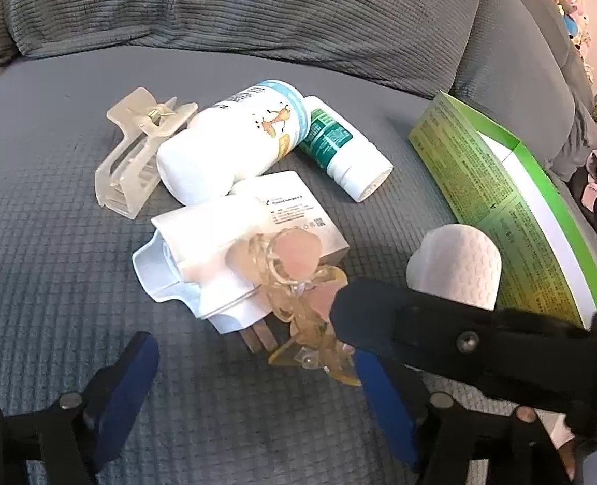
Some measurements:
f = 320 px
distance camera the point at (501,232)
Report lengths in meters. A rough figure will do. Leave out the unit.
0.22
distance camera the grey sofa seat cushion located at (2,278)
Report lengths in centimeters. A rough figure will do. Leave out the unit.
10
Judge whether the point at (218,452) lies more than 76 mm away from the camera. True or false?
true
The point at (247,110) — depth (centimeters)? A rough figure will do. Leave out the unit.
16
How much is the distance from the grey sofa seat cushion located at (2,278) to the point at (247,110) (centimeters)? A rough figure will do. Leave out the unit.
16
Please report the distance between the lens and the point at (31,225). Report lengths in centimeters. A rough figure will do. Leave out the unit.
13
